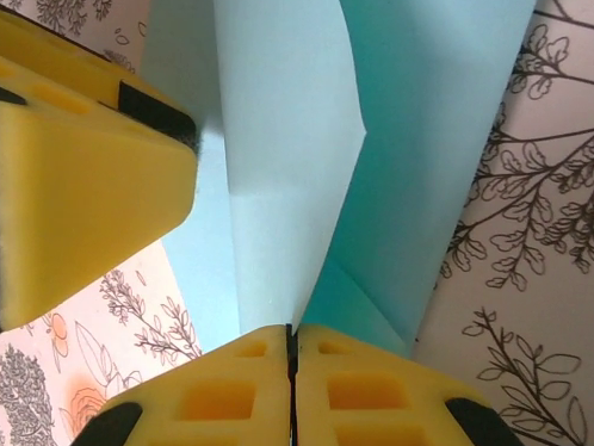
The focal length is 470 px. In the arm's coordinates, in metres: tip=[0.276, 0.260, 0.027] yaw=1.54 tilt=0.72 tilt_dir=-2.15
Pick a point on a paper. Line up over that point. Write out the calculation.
Paper: pixel (295, 131)
Going straight down, the gripper lands at: (331, 322)
Offset right in the image ≈ 0.003 m
Offset up in the image ≈ 0.043 m
Image right, in the arm's axes = (cos(yaw), sin(yaw)) = (cos(1.54), sin(1.54)) = (0.031, 1.000)
Image up, in the arm's axes = (-sin(yaw), cos(yaw)) = (-1.000, 0.031)
Move = offset right · image right + offset up · image up = 0.003 · (0.031, 1.000) + 0.043 · (-1.000, 0.031) = (-0.043, 0.004) m
New position = tip + move = (0.276, 0.260) + (-0.043, 0.004) = (0.233, 0.264) m
Length of the move = √((-0.043)² + 0.004²) = 0.043 m
Lined up to begin with (within 0.02 m)? 0.043 ≥ 0.02, so no
